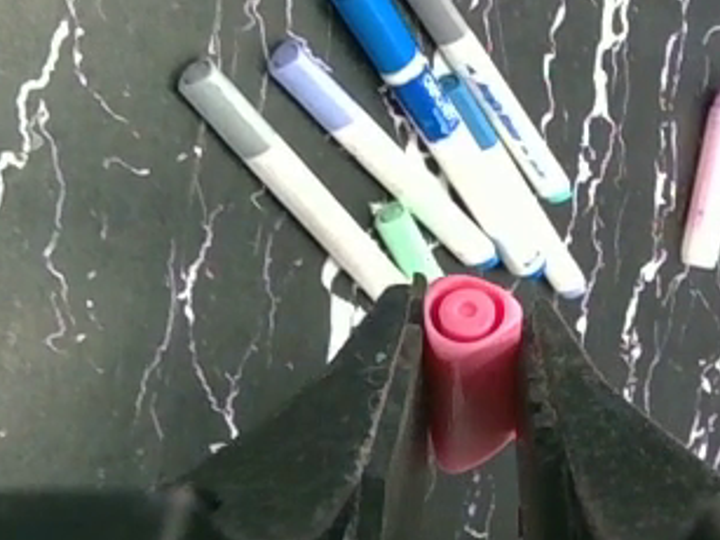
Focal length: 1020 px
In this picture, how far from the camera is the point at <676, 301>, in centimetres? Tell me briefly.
About 50 centimeters.
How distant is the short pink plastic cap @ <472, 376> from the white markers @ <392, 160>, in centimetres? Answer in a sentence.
I get 21 centimeters.
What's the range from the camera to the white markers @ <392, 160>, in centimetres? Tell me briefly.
Approximately 33 centimeters.
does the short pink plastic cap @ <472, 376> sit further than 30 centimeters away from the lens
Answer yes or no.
no
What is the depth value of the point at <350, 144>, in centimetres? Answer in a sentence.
The point at <350, 144> sits about 32 centimeters away.
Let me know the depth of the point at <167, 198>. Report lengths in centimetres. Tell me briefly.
Depth: 29 centimeters.
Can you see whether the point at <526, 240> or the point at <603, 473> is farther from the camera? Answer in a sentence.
It would be the point at <526, 240>.
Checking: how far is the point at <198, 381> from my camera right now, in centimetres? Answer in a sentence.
I'd estimate 31 centimeters.
